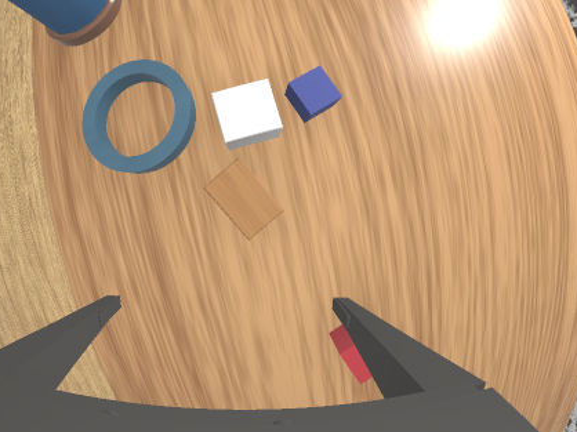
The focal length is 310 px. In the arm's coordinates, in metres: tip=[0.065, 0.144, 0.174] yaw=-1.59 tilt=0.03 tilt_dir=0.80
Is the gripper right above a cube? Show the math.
Cube: pixel (312, 94)
Where the gripper would land: (238, 249)
Offset right in the picture ≈ 0.060 m
Offset up in the picture ≈ 0.132 m
Picture right, in the arm's axes = (cos(yaw), sin(yaw)) = (cos(-1.59), sin(-1.59)) = (-0.019, -1.000)
Picture up, in the arm's axes = (-sin(yaw), cos(yaw)) = (1.000, -0.019)
Move = offset right × picture right + offset up × picture up = 0.060 × (-0.019, -1.000) + 0.132 × (1.000, -0.019) = (0.131, -0.063) m
Target = tip + move = (0.065, 0.144) + (0.131, -0.063) = (0.196, 0.081) m
Length of the move = √(0.131² + (-0.063)²) = 0.145 m
Lined up (within 0.02 m)? 0.145 ≥ 0.02, so no
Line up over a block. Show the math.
Block: pixel (243, 199)
Where the gripper would land: (238, 249)
Offset right in the picture ≈ 0.005 m
Offset up in the picture ≈ 0.046 m
Picture right, in the arm's axes = (cos(yaw), sin(yaw)) = (cos(-1.59), sin(-1.59)) = (-0.019, -1.000)
Picture up, in the arm's axes = (-sin(yaw), cos(yaw)) = (1.000, -0.019)
Move = offset right × picture right + offset up × picture up = 0.005 × (-0.019, -1.000) + 0.046 × (1.000, -0.019) = (0.046, -0.006) m
Target = tip + move = (0.065, 0.144) + (0.046, -0.006) = (0.111, 0.138) m
Length of the move = √(0.046² + (-0.006)²) = 0.046 m
Lined up before moving (within 0.02 m)? 0.046 ≥ 0.02, so no
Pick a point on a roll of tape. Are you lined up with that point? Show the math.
Roll of tape: pixel (112, 91)
Where the gripper would land: (238, 249)
Offset right in the picture ≈ -0.117 m
Offset up in the picture ≈ 0.149 m
Picture right, in the arm's axes = (cos(yaw), sin(yaw)) = (cos(-1.59), sin(-1.59)) = (-0.019, -1.000)
Picture up, in the arm's axes = (-sin(yaw), cos(yaw)) = (1.000, -0.019)
Move = offset right × picture right + offset up × picture up = -0.117 × (-0.019, -1.000) + 0.149 × (1.000, -0.019) = (0.151, 0.114) m
Target = tip + move = (0.065, 0.144) + (0.151, 0.114) = (0.216, 0.258) m
Length of the move = √(0.151² + 0.114²) = 0.189 m
Lined up (within 0.02 m)? 0.189 ≥ 0.02, so no
